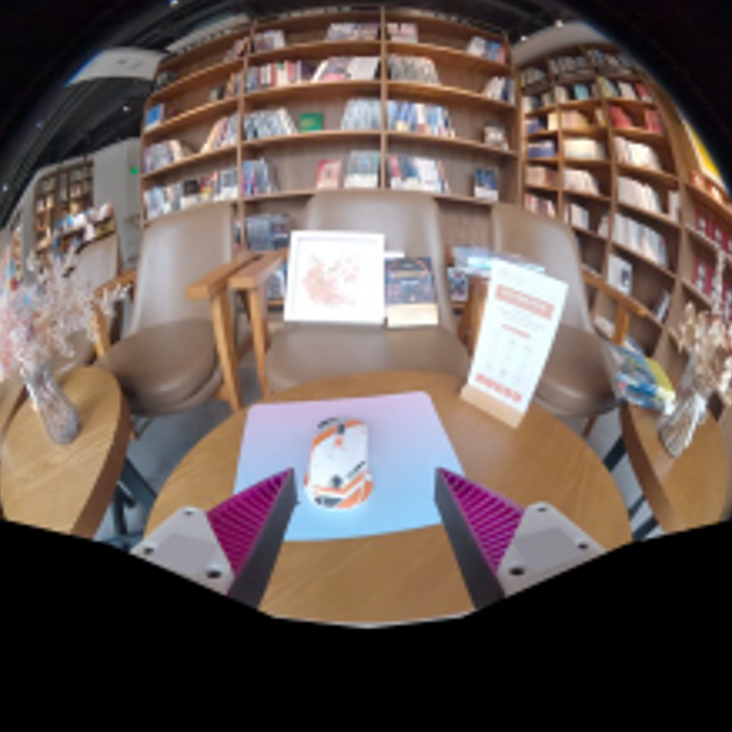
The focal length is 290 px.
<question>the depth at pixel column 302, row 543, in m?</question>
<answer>0.243 m</answer>
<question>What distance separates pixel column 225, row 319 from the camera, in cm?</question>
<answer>70.4 cm</answer>
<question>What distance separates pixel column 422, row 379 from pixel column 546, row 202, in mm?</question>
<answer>3116 mm</answer>
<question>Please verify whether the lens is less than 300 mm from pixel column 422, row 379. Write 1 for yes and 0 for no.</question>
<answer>0</answer>
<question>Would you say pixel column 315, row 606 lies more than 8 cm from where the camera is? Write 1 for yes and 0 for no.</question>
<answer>1</answer>
